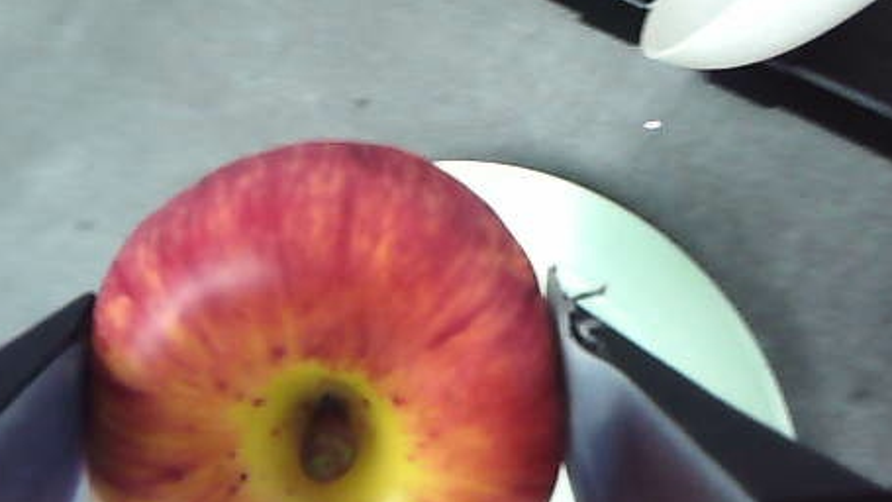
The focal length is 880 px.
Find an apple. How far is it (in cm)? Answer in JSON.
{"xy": [324, 346], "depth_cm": 11.0}
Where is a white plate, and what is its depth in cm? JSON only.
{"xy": [663, 302], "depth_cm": 29.0}
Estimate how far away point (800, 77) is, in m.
0.29
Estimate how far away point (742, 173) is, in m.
0.30
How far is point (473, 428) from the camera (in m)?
0.11
